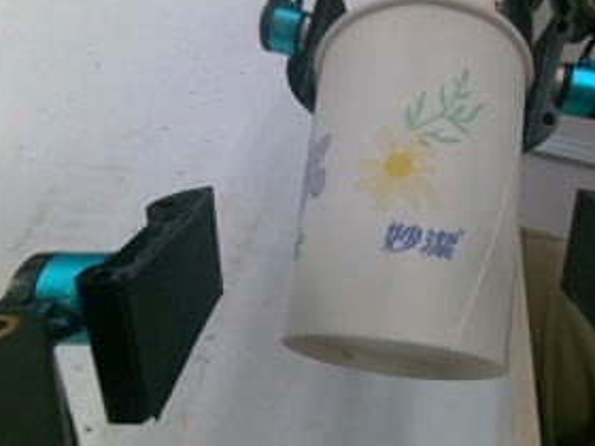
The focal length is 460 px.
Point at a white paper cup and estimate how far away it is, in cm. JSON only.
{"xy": [404, 247], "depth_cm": 10.0}
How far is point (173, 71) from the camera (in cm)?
35.5
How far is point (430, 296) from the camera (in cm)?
9.7
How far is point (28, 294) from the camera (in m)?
0.074
